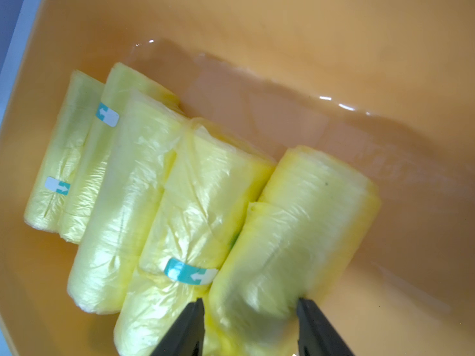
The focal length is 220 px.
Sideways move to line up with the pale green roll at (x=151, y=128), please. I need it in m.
left by 0.05 metres
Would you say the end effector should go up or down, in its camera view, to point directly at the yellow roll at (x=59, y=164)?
up
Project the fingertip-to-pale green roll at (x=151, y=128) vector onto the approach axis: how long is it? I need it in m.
approximately 0.06 metres
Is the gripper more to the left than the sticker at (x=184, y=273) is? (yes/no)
no
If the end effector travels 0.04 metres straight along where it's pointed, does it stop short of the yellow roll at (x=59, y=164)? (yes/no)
yes
